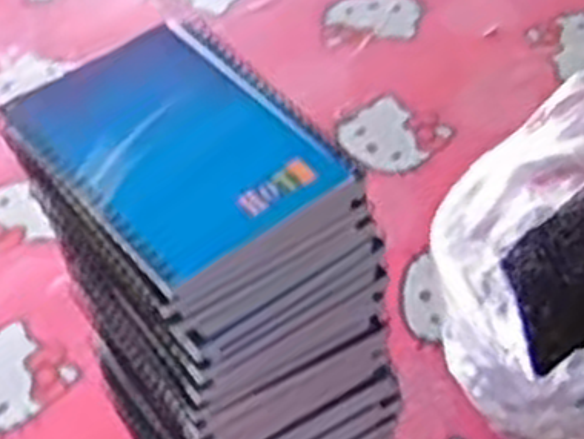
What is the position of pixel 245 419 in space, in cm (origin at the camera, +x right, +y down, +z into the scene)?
(-1.9, 8.1, 47.8)

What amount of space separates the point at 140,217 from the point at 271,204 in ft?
0.157

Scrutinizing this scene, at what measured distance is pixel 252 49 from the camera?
37.63 inches

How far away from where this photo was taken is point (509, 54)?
928mm

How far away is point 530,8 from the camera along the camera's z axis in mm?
967

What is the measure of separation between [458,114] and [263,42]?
0.179 meters

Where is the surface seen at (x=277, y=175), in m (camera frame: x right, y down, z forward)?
(-0.005, -0.017, 0.446)

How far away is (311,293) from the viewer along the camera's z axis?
0.461 m

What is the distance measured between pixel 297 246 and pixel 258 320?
3.2 cm

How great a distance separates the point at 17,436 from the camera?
731 mm

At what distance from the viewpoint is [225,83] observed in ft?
1.601

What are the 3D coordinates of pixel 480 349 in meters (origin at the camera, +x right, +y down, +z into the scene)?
(0.095, 0.066, 0.583)

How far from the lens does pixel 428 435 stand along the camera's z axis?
0.679 metres

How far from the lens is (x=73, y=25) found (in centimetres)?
101.9

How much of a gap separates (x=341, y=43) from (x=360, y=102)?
7.6 centimetres

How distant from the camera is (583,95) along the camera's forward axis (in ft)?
2.176
